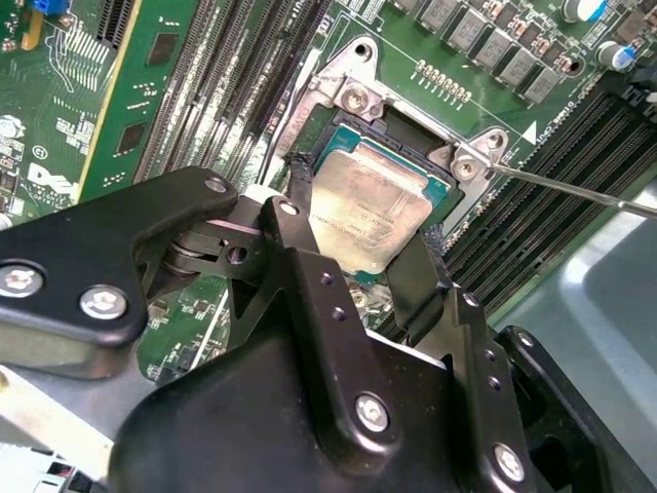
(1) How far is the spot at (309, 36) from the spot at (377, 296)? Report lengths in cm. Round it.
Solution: About 10 centimetres, straight-line.
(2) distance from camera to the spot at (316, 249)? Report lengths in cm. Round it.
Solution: 10 centimetres from the camera.
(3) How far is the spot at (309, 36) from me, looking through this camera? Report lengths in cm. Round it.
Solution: Around 13 centimetres.
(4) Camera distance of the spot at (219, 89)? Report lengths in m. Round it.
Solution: 0.13 metres from the camera.
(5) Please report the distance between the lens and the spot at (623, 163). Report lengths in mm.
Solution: It's roughly 146 millimetres from the lens.
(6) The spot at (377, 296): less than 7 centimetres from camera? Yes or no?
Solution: no
